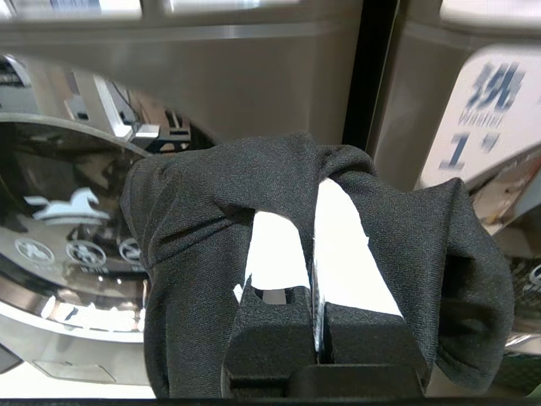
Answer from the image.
Do you have the dark grey garment in sight? Reply YES or NO.
YES
